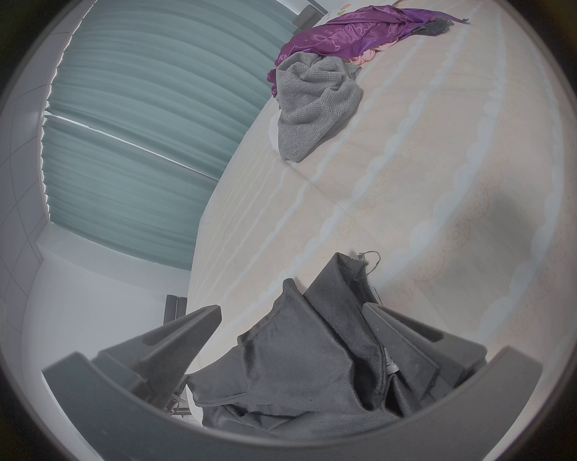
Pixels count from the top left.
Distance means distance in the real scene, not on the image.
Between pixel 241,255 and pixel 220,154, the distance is 54.6 in.
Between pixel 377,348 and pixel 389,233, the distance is 3.6 in.
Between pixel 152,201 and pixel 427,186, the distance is 85.0 in.
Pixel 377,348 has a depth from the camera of 3.4 in.
